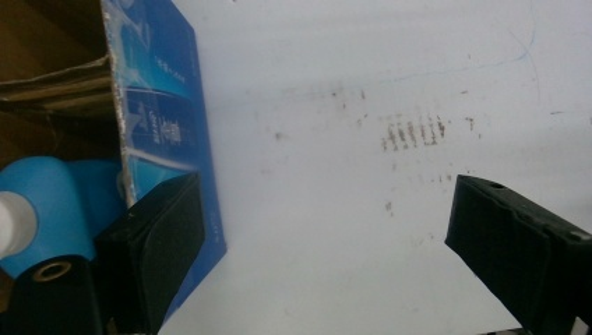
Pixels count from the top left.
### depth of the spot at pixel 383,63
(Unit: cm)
33.2

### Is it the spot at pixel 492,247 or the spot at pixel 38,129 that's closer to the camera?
spot at pixel 492,247

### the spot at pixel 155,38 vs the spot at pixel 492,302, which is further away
spot at pixel 492,302

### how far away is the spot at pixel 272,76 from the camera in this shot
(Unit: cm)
33.1

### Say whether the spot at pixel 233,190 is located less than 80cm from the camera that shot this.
Yes

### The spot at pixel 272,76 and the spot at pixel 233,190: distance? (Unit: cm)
13.2

